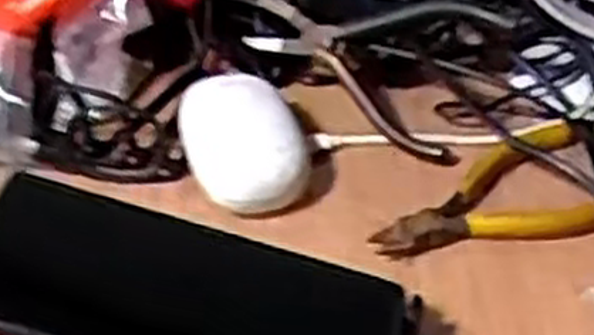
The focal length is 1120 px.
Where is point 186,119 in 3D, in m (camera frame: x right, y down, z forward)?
(-0.054, -0.024, 0.563)

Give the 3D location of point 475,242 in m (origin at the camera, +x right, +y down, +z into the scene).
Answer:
(0.080, 0.034, 0.499)

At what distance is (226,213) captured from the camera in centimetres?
53.5

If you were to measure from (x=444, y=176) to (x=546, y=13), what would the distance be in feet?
0.463

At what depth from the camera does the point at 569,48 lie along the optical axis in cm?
60.2

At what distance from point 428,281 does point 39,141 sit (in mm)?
228

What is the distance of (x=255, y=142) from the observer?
537 mm

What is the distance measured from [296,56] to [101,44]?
0.109m

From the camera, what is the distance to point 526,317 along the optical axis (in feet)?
1.509

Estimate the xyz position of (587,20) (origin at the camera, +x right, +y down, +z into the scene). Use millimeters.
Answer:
(166, -84, 626)

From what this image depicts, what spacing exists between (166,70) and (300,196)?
6.37 inches

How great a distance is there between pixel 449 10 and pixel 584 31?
0.101 m

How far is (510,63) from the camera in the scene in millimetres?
598

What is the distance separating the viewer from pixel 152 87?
2.151 ft

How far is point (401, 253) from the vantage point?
49.7cm

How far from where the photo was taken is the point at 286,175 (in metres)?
0.523

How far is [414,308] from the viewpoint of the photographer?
446 millimetres
